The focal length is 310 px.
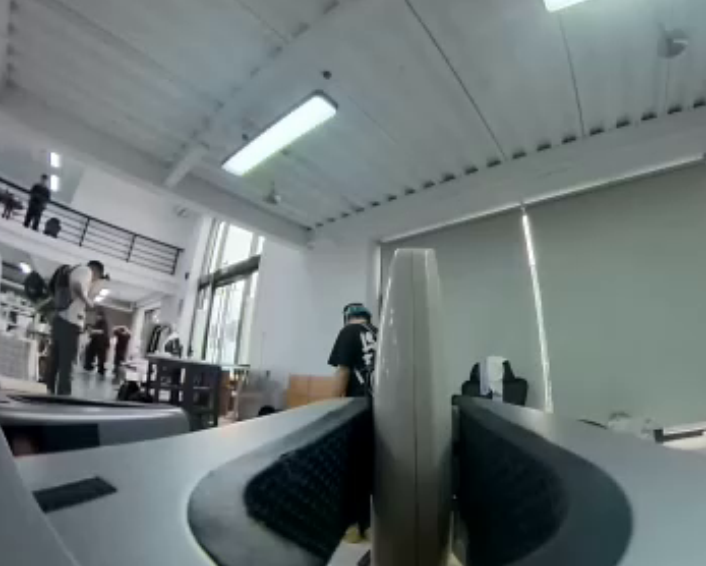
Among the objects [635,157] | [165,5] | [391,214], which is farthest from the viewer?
[391,214]

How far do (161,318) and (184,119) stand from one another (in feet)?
19.535

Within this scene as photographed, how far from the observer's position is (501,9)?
4.363ft

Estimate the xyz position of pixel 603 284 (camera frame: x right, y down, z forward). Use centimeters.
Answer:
(223.0, 6.1, 223.3)

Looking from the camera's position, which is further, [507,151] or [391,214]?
[391,214]

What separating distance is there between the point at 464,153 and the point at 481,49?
119.5 cm

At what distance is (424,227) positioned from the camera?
3661 millimetres

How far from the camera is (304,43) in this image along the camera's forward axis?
5.771ft

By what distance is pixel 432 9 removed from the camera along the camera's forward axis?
143.7cm

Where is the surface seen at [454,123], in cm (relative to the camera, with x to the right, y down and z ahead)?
(86.5, -140.8, 239.2)

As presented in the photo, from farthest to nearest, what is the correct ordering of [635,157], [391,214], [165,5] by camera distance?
[391,214] > [635,157] > [165,5]

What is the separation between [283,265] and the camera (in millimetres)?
5150

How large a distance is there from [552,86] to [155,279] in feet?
25.960

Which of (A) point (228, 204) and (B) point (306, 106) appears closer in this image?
(B) point (306, 106)

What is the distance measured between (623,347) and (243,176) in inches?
168.65

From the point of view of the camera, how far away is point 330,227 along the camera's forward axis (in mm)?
4508

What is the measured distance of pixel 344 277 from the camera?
4157 mm

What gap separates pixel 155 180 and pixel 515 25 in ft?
12.528

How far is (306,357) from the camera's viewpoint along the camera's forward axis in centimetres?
432.9

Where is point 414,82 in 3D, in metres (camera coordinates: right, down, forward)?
(0.421, -1.523, 2.028)

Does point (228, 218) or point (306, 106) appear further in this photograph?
point (228, 218)

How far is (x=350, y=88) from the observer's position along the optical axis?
2154 mm

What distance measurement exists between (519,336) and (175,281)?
715.0cm
